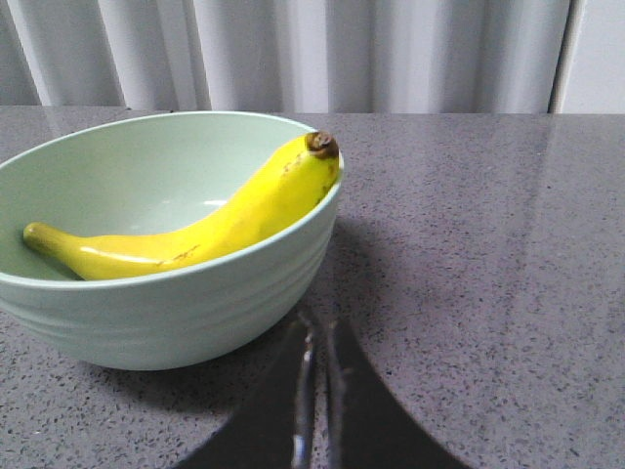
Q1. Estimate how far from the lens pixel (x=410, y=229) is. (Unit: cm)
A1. 37.4 centimeters

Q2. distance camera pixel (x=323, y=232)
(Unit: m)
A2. 0.226 meters

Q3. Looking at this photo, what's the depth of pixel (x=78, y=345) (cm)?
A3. 20.0 centimeters

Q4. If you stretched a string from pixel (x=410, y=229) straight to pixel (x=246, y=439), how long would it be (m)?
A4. 0.317 meters

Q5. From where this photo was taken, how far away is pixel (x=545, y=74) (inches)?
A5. 22.2 inches

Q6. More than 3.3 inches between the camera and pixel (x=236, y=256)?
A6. Yes

